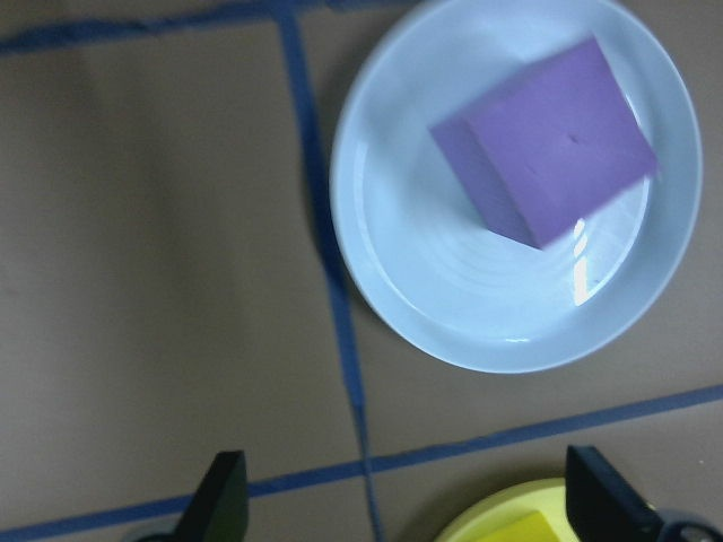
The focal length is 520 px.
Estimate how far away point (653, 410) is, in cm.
31.8
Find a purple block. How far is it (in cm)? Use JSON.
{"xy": [543, 149], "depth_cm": 20.4}
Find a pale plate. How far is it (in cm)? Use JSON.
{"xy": [486, 302], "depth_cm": 28.2}
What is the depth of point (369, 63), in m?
0.249
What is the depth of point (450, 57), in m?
0.250
